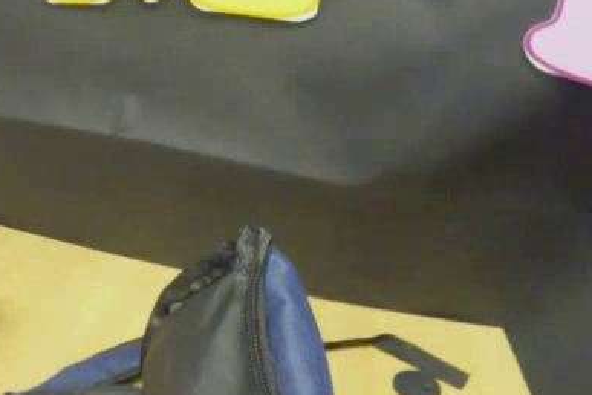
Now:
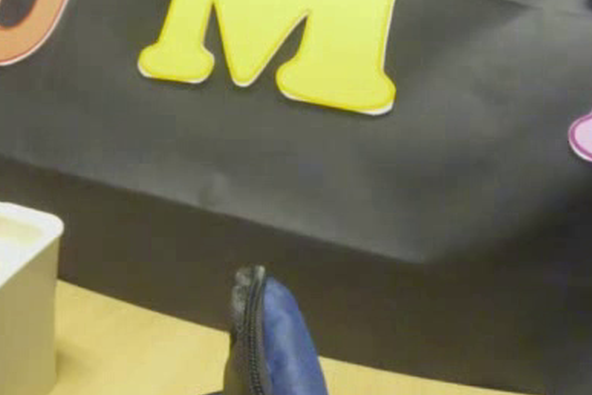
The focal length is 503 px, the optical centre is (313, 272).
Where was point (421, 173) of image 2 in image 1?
[351, 87]
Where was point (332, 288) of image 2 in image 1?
[260, 217]
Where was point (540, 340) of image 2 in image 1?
[494, 270]
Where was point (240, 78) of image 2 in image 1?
out of view
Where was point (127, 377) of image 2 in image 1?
[52, 329]
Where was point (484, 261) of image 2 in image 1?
[426, 184]
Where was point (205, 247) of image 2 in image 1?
[123, 179]
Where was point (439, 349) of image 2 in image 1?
[380, 280]
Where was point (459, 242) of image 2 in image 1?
[397, 164]
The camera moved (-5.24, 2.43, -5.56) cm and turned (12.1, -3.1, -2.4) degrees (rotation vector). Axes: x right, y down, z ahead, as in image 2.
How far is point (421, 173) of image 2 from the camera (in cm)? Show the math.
Match in image 1: (351, 87)
Lens distortion: too large to triangulate
Depth ≈ 55.5 cm
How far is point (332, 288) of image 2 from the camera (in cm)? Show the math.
Match in image 1: (260, 217)
Lens distortion: too large to triangulate
Depth ≈ 62.5 cm
